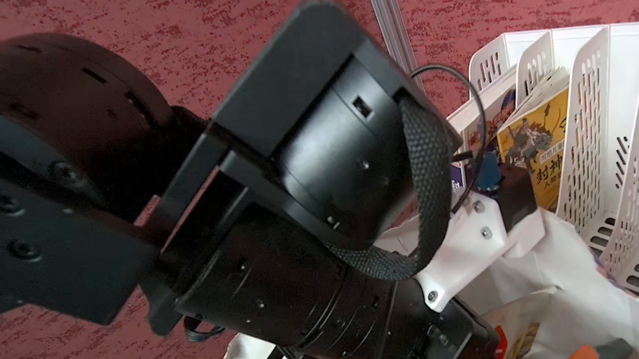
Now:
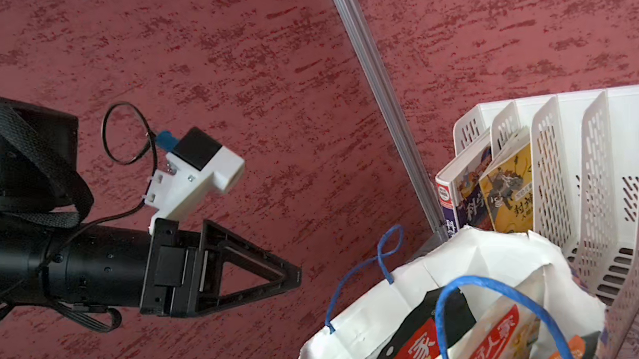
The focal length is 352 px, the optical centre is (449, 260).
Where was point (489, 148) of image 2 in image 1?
[513, 92]
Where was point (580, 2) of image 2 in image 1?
out of view
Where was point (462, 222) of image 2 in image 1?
[471, 185]
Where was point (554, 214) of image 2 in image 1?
[585, 184]
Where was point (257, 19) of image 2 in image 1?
out of view
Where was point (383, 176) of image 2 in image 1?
hidden
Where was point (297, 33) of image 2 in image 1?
out of view
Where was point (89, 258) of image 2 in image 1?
moved
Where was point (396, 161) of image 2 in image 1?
hidden
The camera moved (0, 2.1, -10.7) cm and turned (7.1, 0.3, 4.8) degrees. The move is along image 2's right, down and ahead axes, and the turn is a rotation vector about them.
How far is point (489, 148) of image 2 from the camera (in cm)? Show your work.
In image 1: (513, 92)
Lens distortion: small, but non-square pixels can throw off triangulation
Depth ≈ 59.1 cm
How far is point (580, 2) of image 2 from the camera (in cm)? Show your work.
In image 1: out of view, so can't triangulate
Depth ≈ 46.5 cm
